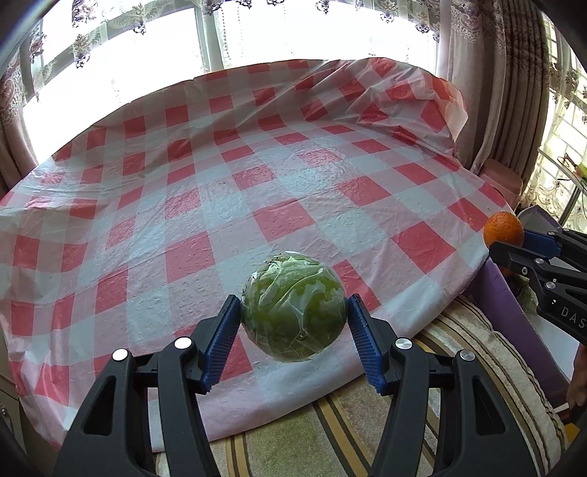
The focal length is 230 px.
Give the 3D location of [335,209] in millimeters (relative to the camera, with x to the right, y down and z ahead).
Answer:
(48, -40, 257)

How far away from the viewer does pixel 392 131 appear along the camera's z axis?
40.4 cm

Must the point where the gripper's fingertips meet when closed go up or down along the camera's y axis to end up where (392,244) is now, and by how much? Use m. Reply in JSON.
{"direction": "up", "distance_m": 0.034}

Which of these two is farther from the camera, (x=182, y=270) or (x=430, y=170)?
(x=430, y=170)

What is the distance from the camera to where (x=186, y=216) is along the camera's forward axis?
273 mm

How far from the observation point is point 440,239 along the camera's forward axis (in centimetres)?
21.2

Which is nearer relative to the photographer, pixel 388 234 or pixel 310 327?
pixel 310 327

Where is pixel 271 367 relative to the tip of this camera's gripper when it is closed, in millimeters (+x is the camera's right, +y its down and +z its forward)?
(-16, 54, 15)

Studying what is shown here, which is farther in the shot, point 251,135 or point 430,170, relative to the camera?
point 251,135

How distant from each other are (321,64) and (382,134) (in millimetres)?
298

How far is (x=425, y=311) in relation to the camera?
0.159 m

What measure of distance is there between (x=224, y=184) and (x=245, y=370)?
0.259 meters

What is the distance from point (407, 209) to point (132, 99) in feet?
2.081

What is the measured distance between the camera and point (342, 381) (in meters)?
0.133

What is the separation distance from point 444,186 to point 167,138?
22.01 inches

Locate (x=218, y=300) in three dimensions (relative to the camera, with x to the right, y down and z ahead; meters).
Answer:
(-0.067, 0.050, 0.187)

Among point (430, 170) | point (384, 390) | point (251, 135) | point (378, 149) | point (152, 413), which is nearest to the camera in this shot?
point (384, 390)

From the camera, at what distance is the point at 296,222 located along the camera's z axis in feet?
0.807

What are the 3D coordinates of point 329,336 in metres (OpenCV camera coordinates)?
(0.016, 0.043, 0.097)

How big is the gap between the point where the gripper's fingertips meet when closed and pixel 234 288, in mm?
84

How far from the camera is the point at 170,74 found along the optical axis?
1.497 ft

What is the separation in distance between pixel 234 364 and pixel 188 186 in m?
0.287

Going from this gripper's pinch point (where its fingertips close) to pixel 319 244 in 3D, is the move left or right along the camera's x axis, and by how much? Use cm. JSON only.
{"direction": "right", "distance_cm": 2.4}

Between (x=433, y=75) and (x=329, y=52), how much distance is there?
17.65 inches

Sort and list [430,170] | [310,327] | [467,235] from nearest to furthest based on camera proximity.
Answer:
[310,327], [467,235], [430,170]

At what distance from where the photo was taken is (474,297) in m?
0.203

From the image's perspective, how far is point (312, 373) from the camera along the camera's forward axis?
0.139m
